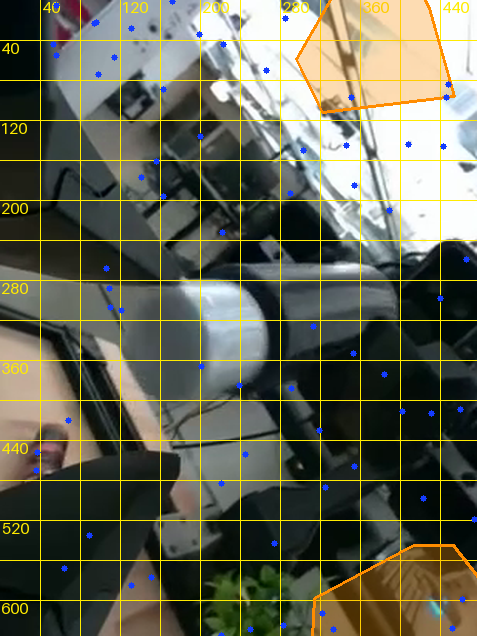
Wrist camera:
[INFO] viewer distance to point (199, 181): 4.6 meters.
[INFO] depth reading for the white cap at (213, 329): 0.1 meters.
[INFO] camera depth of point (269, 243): 0.3 meters.
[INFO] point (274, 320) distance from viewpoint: 0.1 meters.
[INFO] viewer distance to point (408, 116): 4.2 meters.
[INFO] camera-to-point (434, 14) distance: 3.6 meters.
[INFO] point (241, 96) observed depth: 4.8 meters.
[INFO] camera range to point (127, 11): 4.6 meters.
